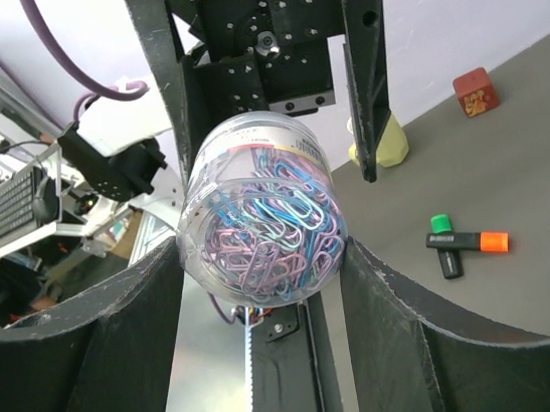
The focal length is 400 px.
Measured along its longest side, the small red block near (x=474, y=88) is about 76 millimetres.
